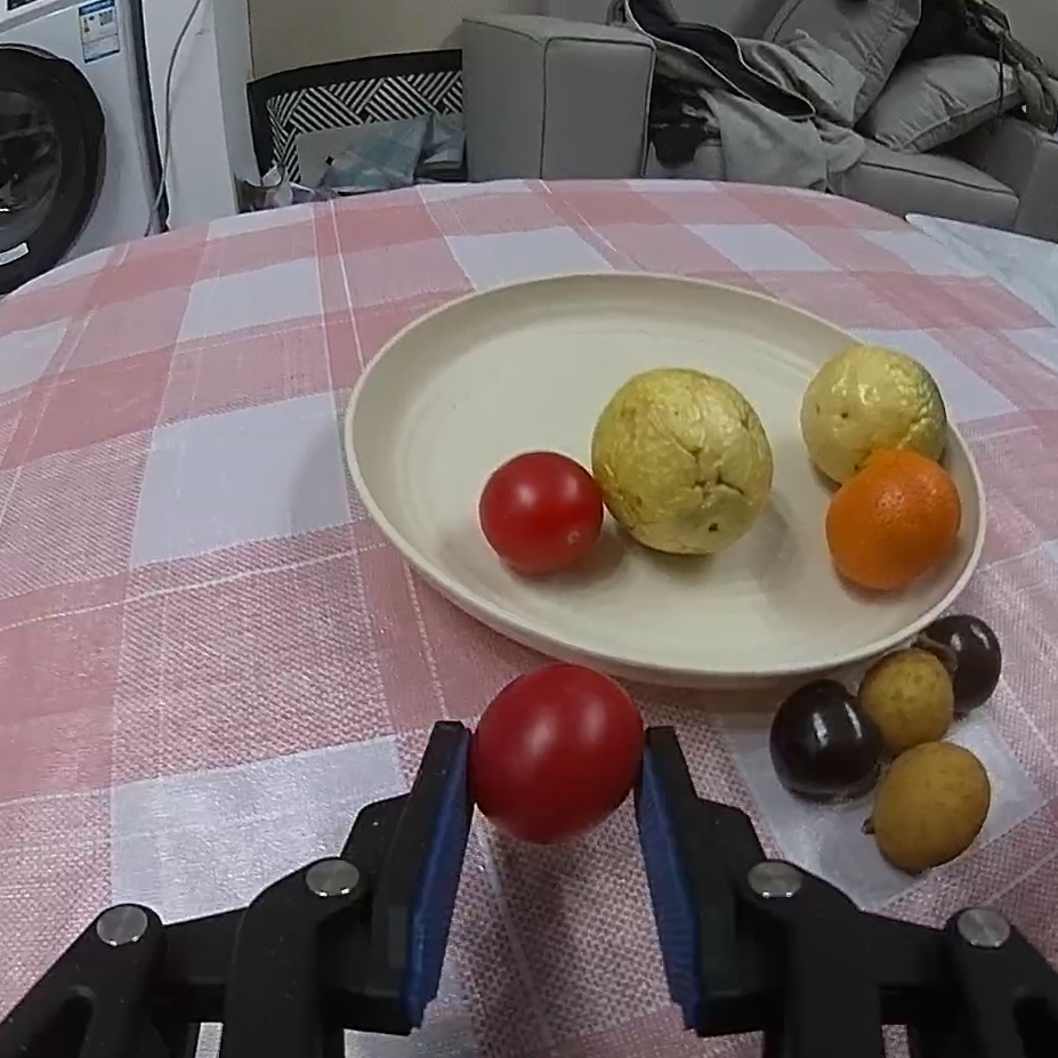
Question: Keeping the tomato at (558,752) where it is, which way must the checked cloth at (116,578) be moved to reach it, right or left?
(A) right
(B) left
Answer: (A) right

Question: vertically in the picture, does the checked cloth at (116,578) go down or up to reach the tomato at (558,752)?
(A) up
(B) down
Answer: (B) down

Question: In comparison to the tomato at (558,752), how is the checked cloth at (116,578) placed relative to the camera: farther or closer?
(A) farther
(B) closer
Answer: (A) farther

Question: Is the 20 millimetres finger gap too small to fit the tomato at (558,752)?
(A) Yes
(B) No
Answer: (A) Yes

